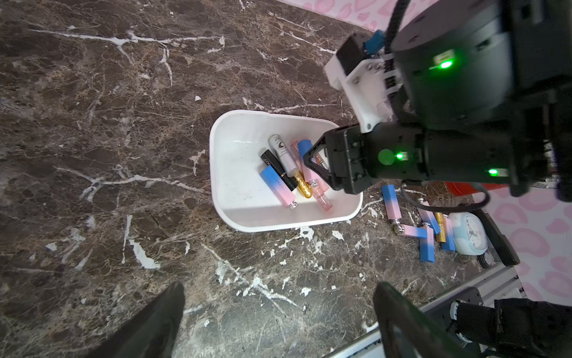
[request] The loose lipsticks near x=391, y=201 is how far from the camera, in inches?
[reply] Measured from the camera, the loose lipsticks near x=391, y=201 is 16.8in away.
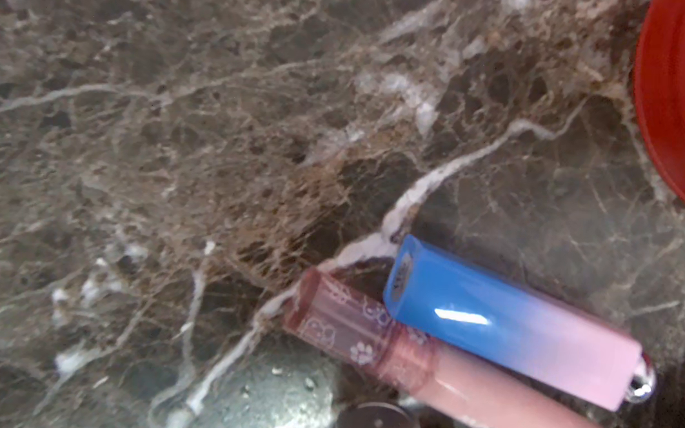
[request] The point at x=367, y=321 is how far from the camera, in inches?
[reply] Measured from the camera, the point at x=367, y=321 is 4.7in away.
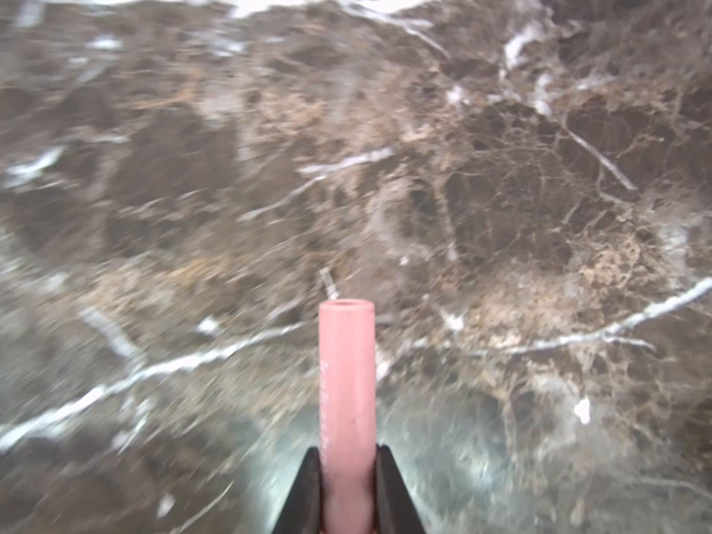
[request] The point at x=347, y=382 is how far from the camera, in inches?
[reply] Measured from the camera, the point at x=347, y=382 is 3.1in away.
